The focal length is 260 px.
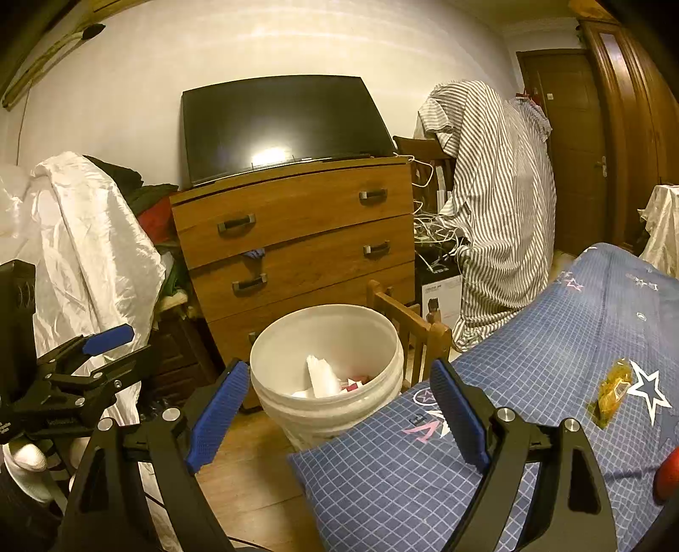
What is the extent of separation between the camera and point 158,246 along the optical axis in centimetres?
59.2

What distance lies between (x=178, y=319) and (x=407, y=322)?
2.175 ft

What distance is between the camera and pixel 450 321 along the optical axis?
3.591 ft

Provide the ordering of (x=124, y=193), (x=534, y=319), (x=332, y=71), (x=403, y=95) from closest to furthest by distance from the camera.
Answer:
(x=534, y=319) < (x=124, y=193) < (x=332, y=71) < (x=403, y=95)

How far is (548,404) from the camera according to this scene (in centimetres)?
24.1

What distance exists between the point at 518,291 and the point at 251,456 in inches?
55.10

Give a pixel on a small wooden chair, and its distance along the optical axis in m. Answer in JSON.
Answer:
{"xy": [412, 322], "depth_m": 0.449}

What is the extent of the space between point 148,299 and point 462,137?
148.6 cm

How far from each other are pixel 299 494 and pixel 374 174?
981mm

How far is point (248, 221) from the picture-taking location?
2.089 feet

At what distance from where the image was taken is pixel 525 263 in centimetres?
113.3

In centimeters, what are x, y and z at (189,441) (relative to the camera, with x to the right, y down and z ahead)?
(-4.7, 4.7, 6.3)

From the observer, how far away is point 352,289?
0.876 metres

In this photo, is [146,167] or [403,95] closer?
[146,167]

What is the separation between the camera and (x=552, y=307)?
41.3 centimetres

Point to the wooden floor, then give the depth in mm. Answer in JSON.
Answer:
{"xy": [250, 467], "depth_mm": 656}

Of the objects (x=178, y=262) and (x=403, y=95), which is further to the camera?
(x=403, y=95)

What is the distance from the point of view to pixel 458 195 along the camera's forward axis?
110.0 cm

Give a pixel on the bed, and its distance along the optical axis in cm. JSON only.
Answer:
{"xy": [530, 382], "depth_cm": 28.2}

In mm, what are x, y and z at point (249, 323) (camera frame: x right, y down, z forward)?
(-270, 97, 760)
